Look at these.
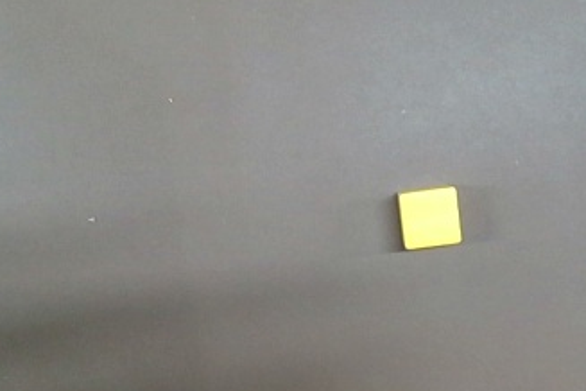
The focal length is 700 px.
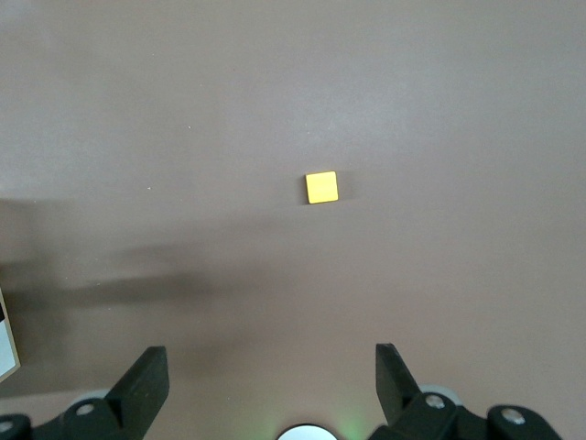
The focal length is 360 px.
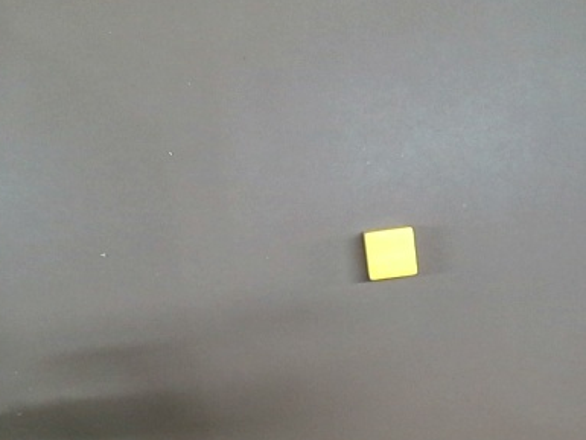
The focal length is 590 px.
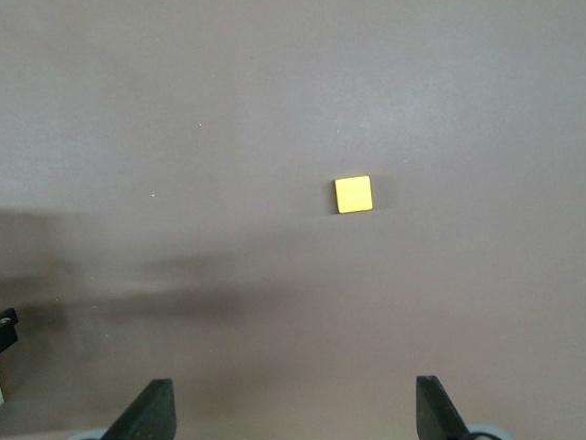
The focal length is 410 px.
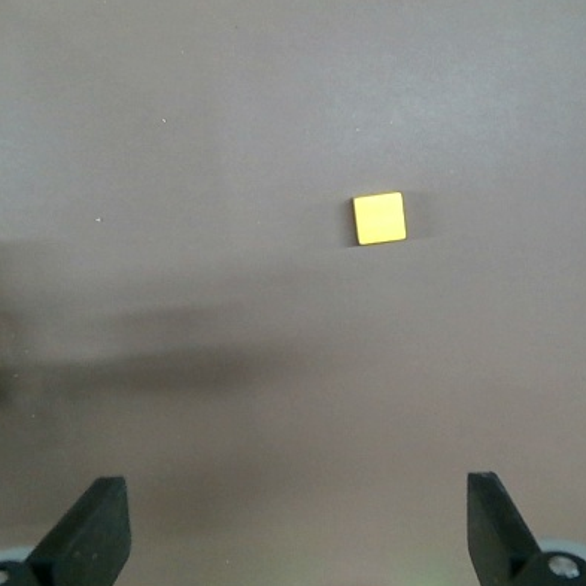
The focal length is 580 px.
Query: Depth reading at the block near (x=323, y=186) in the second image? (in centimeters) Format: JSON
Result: {"estimate_cm": 63.1}
